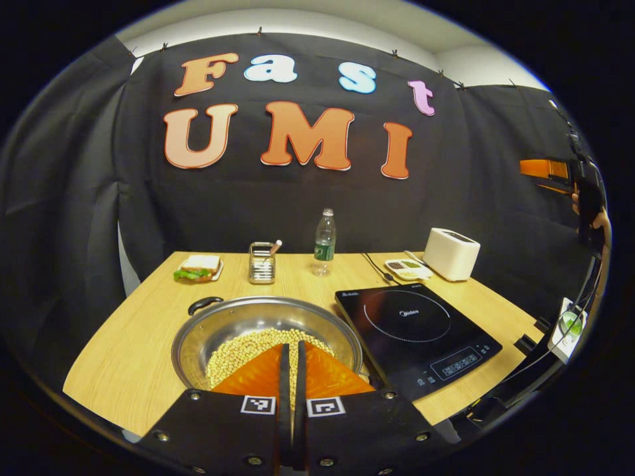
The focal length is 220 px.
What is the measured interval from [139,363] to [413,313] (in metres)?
0.553

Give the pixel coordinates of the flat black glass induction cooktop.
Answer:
(418, 331)

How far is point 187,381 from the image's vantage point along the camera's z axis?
0.552 feet

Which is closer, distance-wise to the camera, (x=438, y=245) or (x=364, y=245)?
(x=438, y=245)

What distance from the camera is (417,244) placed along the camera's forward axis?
3.065 ft

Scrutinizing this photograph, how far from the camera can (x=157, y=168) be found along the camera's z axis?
655 mm

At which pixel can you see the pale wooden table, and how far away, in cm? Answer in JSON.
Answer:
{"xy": [133, 357], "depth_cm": 20.5}

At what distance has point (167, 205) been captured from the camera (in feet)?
2.397

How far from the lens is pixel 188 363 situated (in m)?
0.209

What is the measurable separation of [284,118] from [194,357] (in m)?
0.882

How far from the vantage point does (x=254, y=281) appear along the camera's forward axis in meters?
0.571

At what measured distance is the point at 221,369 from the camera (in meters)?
0.242

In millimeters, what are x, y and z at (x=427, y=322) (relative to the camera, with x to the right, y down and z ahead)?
(237, 195, 368)

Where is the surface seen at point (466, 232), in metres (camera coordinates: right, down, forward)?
(0.782, -0.037, 0.902)

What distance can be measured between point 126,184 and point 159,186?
0.166 m

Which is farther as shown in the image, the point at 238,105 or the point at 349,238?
the point at 349,238

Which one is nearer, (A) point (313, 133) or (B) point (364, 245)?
(A) point (313, 133)

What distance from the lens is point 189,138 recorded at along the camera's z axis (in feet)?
2.112

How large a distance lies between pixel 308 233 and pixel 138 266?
0.825 m
